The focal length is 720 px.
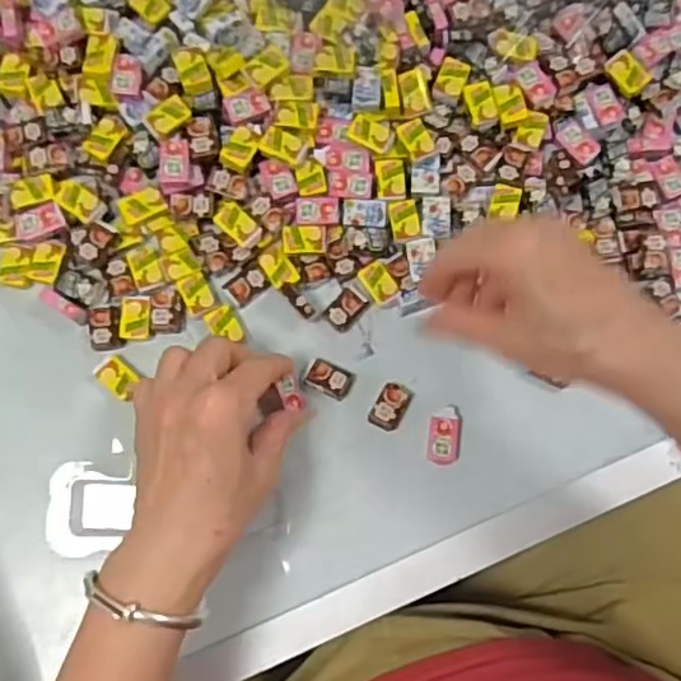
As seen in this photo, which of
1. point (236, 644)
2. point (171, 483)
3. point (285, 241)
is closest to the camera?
point (171, 483)

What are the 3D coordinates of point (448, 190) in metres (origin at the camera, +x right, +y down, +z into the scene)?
(0.068, -0.091, 0.446)

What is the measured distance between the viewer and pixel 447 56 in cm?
45.6

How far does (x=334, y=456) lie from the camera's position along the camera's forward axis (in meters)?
0.43

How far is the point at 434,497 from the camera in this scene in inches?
16.71

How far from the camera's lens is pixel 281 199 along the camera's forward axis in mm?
450

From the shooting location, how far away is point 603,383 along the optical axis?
309 millimetres

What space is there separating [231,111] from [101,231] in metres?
0.11

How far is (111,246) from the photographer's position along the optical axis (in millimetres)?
450

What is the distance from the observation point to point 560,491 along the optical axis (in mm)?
413

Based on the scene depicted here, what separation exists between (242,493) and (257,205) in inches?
7.22

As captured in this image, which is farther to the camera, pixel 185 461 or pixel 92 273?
pixel 92 273

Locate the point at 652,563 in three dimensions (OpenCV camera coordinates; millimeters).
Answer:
(216, 155, 469)

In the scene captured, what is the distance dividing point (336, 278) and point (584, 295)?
6.99 inches

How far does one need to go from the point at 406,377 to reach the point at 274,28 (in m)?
0.23

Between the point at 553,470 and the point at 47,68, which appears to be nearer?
the point at 553,470

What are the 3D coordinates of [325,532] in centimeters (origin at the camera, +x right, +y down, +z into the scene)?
(-0.8, 11.5, 42.2)

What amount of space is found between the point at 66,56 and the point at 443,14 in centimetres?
23.2

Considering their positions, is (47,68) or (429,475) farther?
(47,68)

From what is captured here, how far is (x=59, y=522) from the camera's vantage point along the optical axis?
1.373 feet

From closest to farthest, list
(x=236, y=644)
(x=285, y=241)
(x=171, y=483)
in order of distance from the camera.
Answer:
(x=171, y=483)
(x=236, y=644)
(x=285, y=241)

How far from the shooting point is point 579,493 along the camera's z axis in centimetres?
41.1

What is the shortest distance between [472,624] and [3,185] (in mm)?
397
